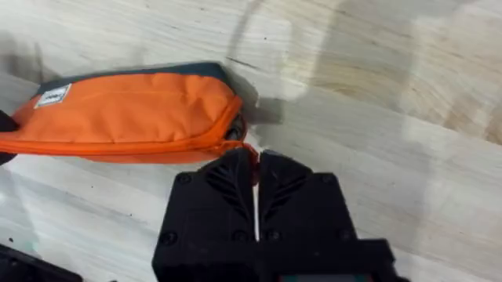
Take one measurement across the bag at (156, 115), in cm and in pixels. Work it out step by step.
Real size: about 20.3 cm
Edge pixels: (20, 126), (254, 108)
Apparent size = sqrt((254 - 20)^2 + (126 - 108)^2) = 235 px
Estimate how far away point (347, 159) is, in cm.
27.5
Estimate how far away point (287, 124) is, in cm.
27.4
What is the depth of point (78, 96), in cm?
24.2
